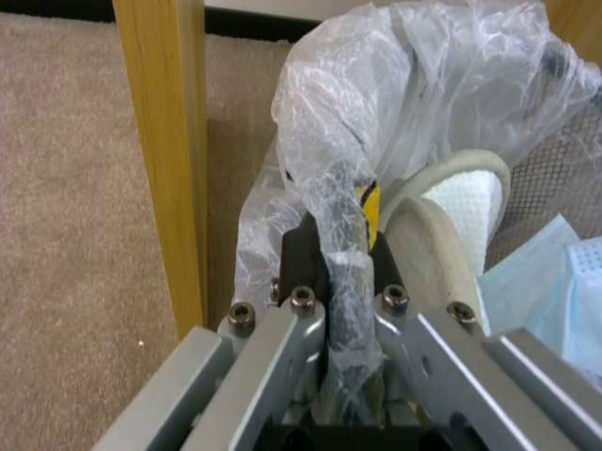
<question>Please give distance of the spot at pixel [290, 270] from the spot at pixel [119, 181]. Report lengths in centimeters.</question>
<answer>Approximately 44.3cm</answer>
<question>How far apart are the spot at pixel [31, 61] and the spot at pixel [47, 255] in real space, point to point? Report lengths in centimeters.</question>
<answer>Approximately 33.0cm</answer>
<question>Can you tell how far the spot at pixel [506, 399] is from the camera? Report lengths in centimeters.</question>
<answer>Approximately 6.3cm</answer>
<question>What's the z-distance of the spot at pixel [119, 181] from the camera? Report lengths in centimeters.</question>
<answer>Approximately 45.6cm</answer>
